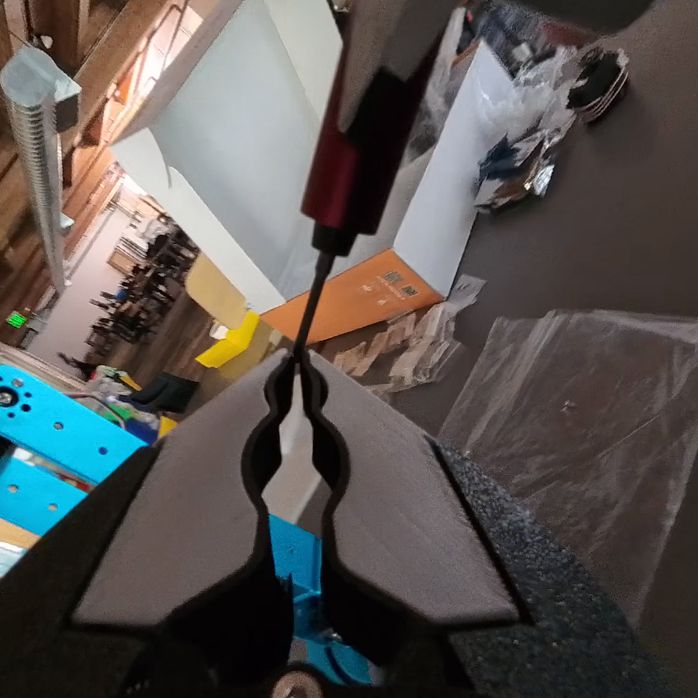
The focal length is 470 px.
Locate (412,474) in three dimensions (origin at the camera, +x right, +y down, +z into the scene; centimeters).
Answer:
(1.1, 2.5, 8.7)

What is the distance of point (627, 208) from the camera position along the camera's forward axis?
40.2 centimetres

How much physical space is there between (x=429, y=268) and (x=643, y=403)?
0.829 feet

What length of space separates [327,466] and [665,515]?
231mm

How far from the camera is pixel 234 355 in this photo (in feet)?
6.105

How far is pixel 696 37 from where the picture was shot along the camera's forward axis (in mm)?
466

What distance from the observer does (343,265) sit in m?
0.602

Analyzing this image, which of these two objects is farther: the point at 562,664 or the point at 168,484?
the point at 168,484

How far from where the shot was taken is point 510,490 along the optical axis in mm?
322

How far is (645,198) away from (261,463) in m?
0.408

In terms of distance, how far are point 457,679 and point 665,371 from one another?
29.9 cm

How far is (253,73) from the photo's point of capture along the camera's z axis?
0.649m

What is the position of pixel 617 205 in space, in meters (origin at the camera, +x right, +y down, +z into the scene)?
(0.209, -0.107, 0.412)

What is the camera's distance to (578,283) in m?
0.390

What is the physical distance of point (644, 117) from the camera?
0.452 m

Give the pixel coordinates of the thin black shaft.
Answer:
(308, 318)
